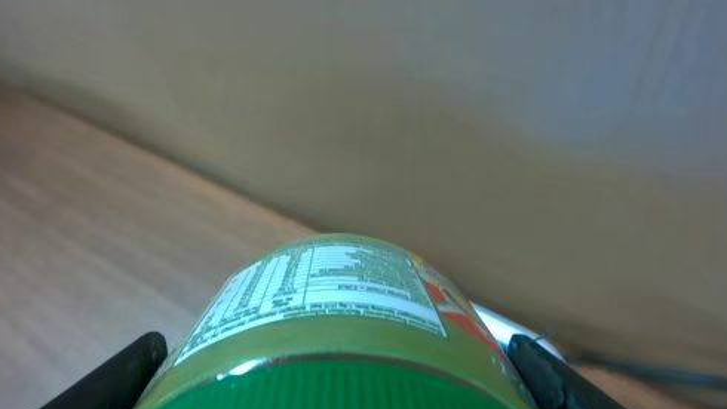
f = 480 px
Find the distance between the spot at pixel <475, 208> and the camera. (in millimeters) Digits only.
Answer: 250
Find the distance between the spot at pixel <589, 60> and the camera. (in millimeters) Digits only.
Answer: 166
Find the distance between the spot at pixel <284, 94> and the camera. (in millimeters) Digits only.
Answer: 281
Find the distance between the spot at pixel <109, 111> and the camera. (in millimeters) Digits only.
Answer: 469
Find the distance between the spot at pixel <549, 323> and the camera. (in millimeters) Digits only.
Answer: 273
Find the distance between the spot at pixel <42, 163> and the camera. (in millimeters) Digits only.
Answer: 466
